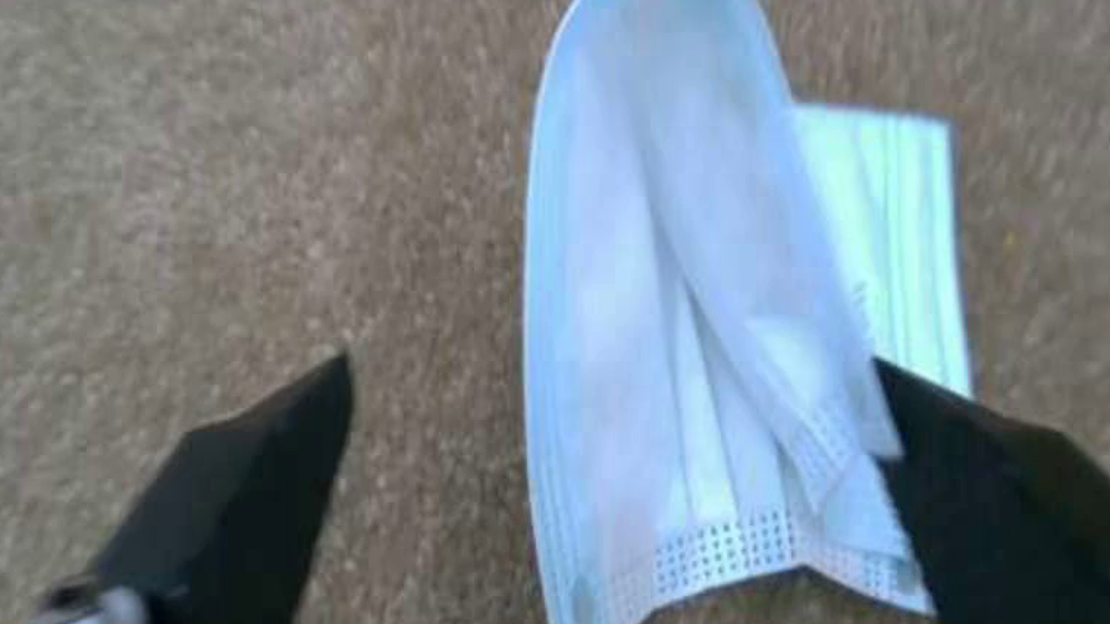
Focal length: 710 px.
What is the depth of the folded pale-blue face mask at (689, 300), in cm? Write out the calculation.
Physical size ≈ 9.3 cm
Opposite edges: (525, 312), (955, 281)
Apparent size = √((955 − 525)² + (312 − 281)²) = 431 px
Depth = focal length × physical size ÷ apparent size = 710 × 9.3 ÷ 431 = 15.3 cm
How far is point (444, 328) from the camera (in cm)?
15.6
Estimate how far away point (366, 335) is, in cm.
15.7
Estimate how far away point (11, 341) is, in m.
0.162
